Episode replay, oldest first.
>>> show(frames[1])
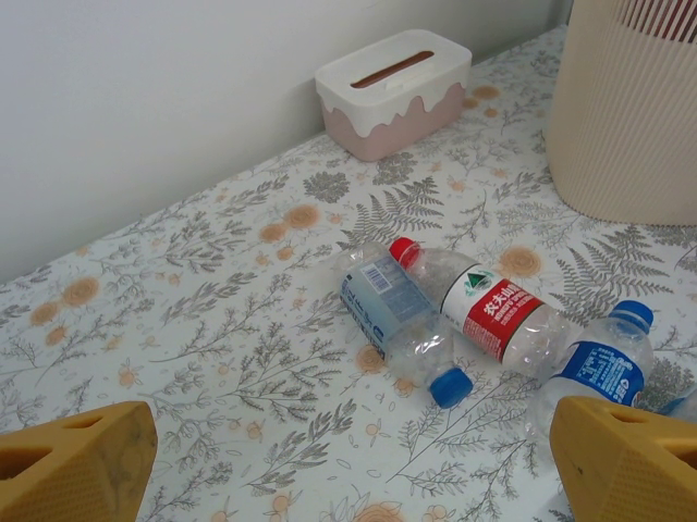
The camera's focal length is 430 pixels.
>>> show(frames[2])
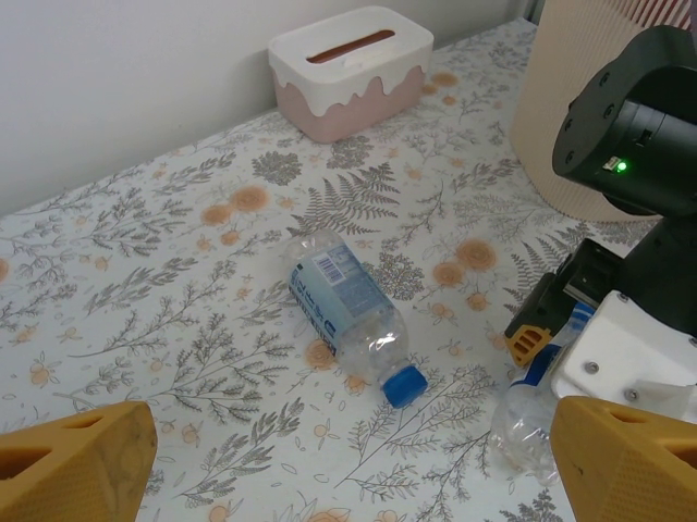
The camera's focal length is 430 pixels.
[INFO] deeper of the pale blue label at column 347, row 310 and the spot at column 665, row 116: the pale blue label at column 347, row 310
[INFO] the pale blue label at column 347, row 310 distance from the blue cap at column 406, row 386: 7.2 cm
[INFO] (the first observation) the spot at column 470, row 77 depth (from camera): 68.2 cm
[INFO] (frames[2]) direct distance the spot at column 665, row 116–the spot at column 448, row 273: 26.0 cm
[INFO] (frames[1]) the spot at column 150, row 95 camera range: 50.3 cm
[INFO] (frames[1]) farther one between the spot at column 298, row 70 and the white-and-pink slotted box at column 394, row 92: the spot at column 298, row 70
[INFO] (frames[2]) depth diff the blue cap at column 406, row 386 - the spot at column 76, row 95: -14.7 cm
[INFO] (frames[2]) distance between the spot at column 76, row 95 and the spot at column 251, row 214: 23.3 cm
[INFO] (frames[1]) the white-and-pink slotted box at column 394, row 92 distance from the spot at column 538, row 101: 25.2 cm
